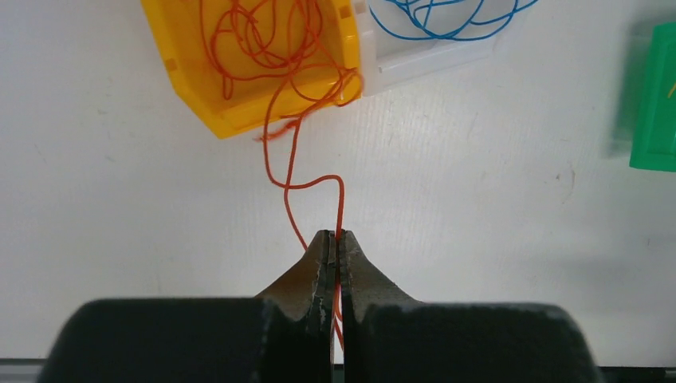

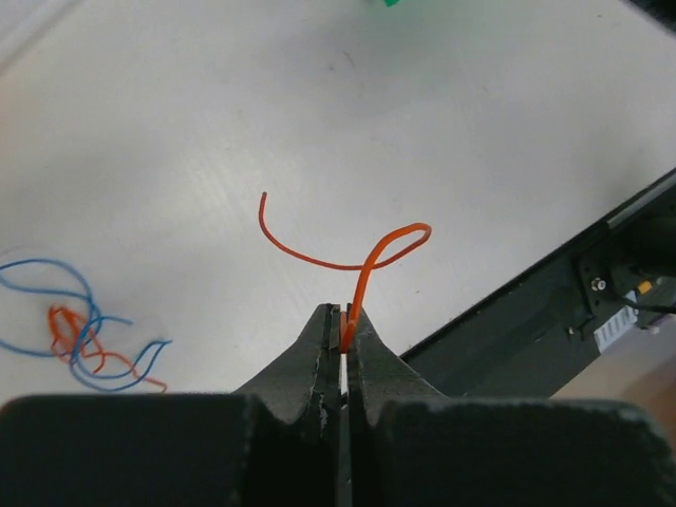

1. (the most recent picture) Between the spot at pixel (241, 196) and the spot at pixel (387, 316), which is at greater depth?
The spot at pixel (387, 316)
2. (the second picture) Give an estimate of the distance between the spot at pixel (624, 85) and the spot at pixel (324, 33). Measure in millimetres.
322 mm
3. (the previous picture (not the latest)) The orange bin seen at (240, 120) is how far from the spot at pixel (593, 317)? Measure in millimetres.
443 mm
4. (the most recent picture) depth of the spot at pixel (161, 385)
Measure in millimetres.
320 mm
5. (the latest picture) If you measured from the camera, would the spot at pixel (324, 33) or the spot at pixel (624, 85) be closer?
The spot at pixel (324, 33)
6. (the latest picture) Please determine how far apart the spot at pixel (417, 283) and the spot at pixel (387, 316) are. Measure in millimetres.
38 mm
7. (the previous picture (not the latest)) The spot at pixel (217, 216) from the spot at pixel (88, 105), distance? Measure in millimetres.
142 mm
